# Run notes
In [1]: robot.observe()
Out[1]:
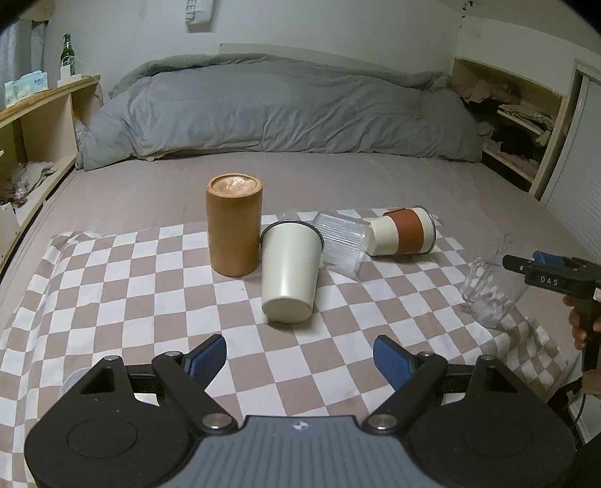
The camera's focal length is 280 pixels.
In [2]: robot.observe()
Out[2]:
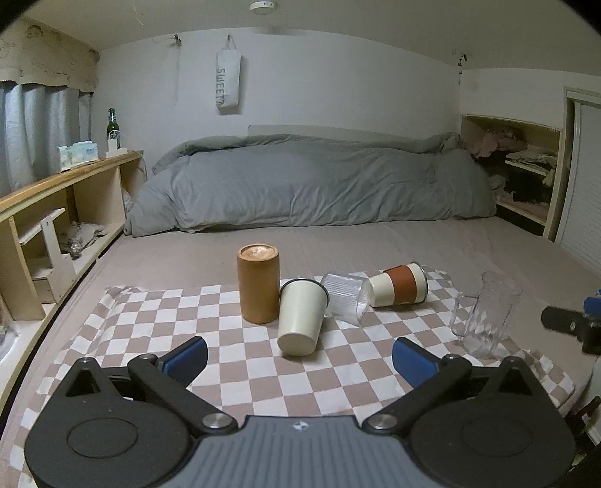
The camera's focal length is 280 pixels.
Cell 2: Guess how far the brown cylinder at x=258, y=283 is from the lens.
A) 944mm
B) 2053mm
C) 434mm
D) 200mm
C
